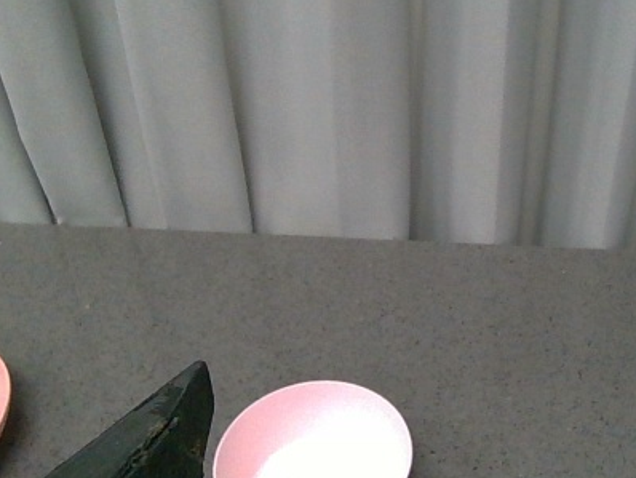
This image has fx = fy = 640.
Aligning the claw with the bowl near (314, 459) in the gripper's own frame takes 0.074 meters to the left and 0.287 meters down.
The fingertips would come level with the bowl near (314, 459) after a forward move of 0.228 meters.
